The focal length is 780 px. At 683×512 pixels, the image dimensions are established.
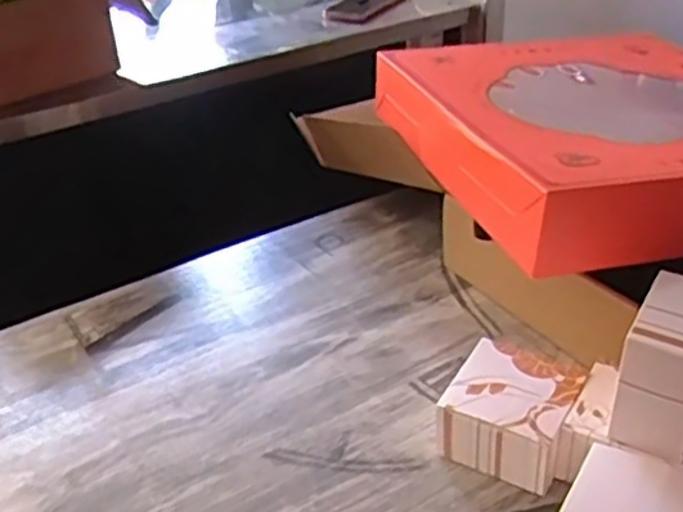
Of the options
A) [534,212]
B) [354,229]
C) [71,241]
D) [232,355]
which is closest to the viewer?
[534,212]

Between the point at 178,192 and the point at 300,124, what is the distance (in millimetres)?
379

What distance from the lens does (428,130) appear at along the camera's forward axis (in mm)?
722

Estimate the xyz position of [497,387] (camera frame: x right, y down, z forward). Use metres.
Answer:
(0.114, 0.096, 0.568)

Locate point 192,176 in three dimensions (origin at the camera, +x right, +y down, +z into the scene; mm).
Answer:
(-234, -124, 1238)

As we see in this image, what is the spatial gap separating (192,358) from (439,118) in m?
0.31

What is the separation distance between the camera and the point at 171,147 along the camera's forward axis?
3.969 feet

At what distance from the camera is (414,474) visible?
1.887 feet

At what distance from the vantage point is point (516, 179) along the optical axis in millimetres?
577

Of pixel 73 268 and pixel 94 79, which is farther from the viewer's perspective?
pixel 73 268

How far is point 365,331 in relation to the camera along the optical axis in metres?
0.72

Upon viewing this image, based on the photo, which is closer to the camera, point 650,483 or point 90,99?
point 650,483

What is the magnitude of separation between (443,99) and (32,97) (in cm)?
67.0

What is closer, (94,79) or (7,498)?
(7,498)

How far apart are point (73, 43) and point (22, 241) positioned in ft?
1.11

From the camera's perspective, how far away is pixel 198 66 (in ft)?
8.79

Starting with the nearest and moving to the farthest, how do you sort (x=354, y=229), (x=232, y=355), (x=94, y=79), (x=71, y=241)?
(x=232, y=355) < (x=354, y=229) < (x=94, y=79) < (x=71, y=241)

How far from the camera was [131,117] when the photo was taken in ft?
3.88

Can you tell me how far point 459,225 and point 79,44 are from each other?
0.64 m

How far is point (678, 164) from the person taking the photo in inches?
23.27

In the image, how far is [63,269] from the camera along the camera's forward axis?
50.08 inches

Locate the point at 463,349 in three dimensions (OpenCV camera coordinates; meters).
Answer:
(0.108, 0.083, 0.690)

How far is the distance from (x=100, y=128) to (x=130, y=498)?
0.73m
